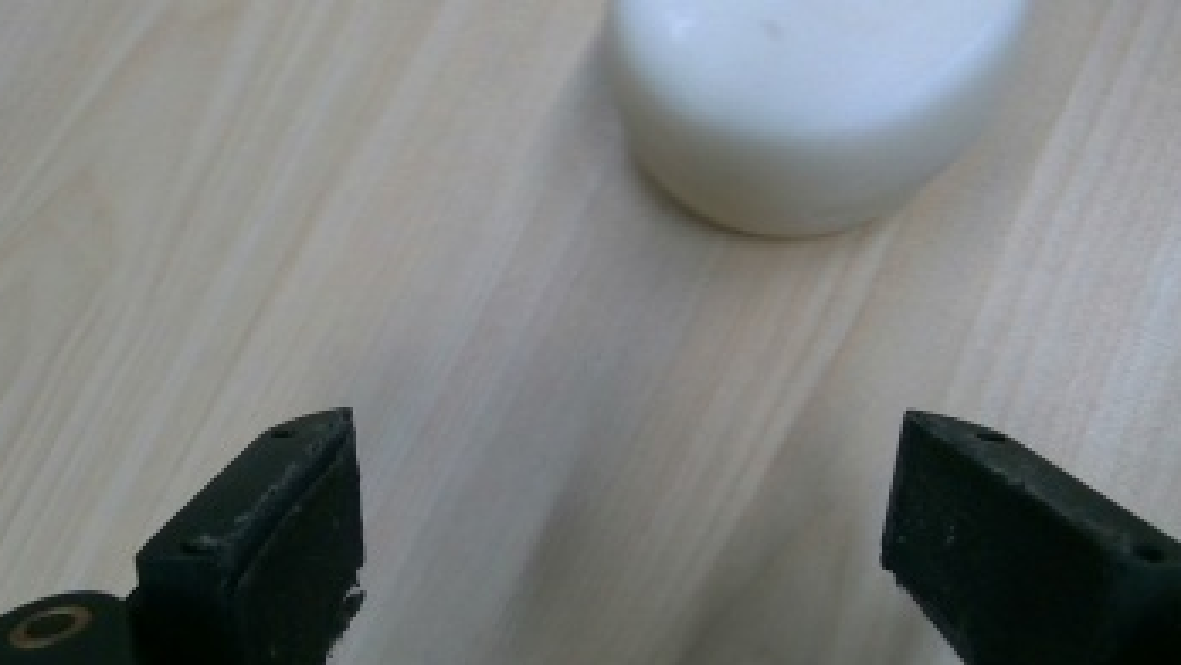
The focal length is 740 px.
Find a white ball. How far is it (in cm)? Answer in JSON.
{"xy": [802, 103], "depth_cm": 10.6}
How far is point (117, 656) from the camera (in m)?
0.059
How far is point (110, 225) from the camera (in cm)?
17.0
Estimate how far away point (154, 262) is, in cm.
16.6
